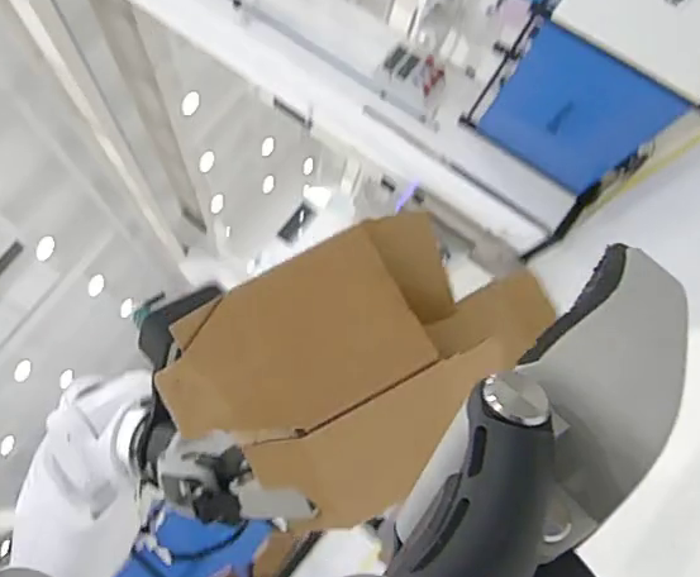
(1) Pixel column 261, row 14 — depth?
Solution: 3.59 m
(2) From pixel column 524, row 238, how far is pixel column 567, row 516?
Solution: 4.61 m
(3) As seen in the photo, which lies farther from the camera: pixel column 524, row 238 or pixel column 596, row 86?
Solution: Pixel column 524, row 238
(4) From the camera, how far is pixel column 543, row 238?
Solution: 4.52 m
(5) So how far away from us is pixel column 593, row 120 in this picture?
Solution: 4.11 m
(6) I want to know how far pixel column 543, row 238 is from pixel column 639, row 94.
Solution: 1.14 m
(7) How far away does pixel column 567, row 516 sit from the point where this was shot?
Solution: 0.10 m
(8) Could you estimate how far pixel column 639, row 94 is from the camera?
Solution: 3.79 m
